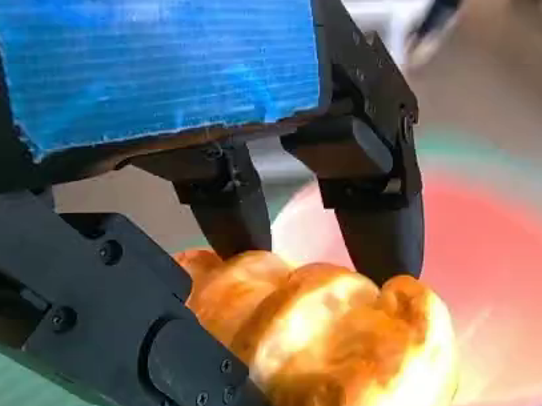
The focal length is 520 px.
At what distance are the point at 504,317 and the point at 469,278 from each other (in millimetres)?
30

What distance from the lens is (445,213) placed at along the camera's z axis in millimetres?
298

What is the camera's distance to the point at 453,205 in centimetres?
29.5

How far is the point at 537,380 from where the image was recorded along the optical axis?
22.3cm

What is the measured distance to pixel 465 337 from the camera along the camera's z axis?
0.914 feet

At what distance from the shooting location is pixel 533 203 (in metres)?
0.274

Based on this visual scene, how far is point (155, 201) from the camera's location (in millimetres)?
1293

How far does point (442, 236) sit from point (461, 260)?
17mm

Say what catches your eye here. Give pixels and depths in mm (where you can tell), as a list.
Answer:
- roll [325, 372]
- bowl [520, 300]: 268 mm

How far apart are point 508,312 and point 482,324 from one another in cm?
1.6

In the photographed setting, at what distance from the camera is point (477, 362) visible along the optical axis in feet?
0.861

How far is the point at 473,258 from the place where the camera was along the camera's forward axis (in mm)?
293

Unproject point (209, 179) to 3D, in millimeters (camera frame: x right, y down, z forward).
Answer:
(-15, -6, 128)

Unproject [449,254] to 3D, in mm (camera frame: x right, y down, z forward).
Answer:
(105, 31, 300)
